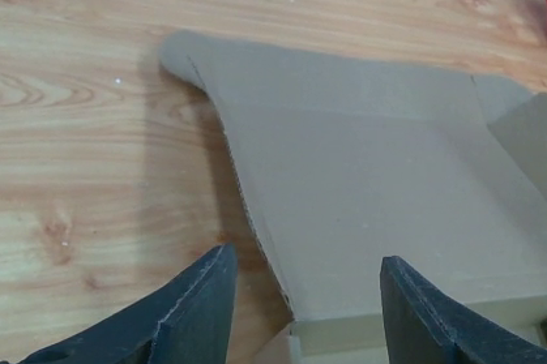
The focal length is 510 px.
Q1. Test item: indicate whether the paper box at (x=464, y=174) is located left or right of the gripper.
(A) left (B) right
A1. B

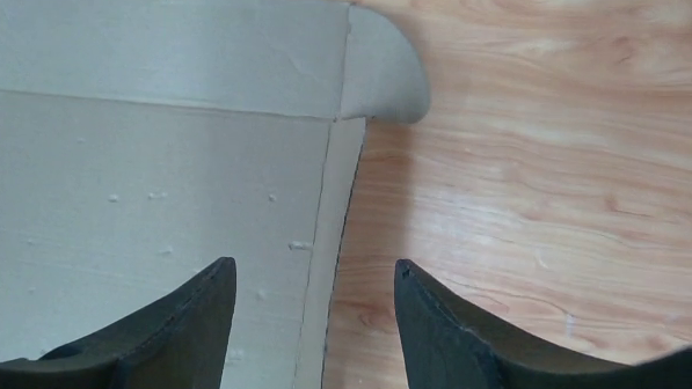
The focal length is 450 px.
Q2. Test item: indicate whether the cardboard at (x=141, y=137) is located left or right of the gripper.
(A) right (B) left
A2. B

